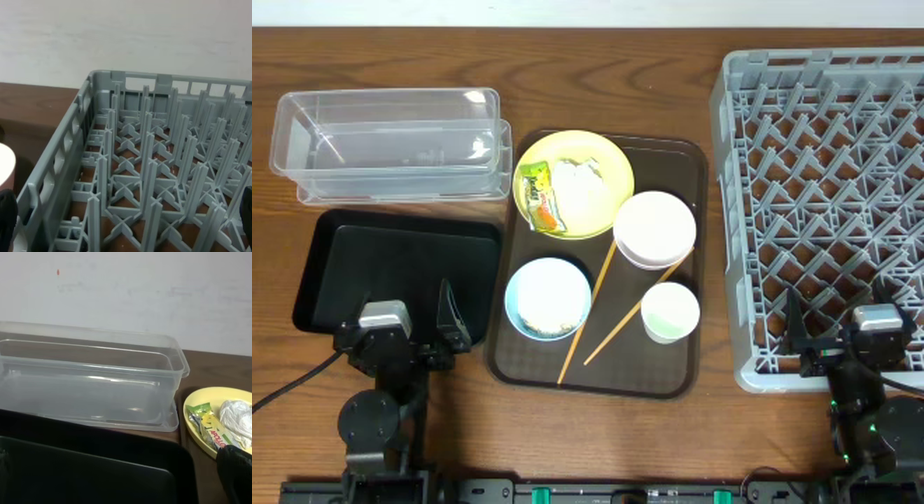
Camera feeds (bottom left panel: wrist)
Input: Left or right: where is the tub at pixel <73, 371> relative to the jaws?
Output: left
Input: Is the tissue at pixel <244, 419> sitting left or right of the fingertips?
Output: right
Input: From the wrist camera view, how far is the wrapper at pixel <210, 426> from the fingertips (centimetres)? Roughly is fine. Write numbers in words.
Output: twenty-nine centimetres
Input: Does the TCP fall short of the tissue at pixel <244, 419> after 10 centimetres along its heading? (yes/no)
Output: yes
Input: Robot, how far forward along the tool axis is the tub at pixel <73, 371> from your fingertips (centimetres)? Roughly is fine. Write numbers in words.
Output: twenty centimetres
